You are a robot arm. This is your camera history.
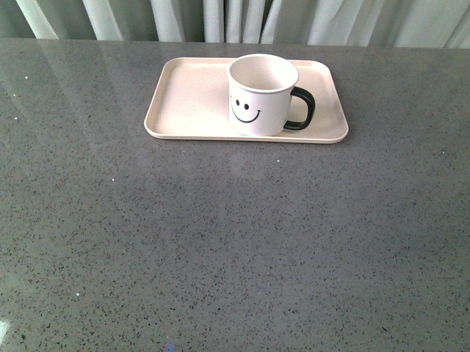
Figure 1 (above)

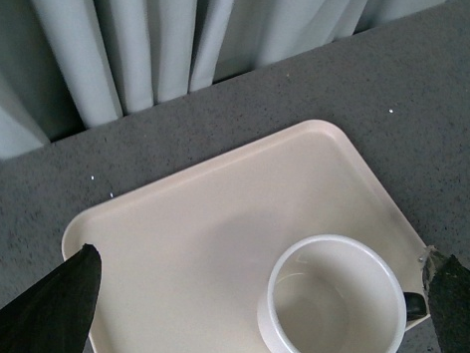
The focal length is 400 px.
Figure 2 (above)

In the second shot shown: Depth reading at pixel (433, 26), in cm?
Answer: Roughly 55.4 centimetres
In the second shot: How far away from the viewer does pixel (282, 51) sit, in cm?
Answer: Roughly 49.1 centimetres
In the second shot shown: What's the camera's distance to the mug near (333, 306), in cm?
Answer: Roughly 34.9 centimetres
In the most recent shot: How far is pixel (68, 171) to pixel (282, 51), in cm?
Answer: Roughly 28.8 centimetres
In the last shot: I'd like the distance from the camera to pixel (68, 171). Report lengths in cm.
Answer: Roughly 39.5 centimetres
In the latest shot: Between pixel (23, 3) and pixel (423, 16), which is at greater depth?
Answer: Pixel (423, 16)
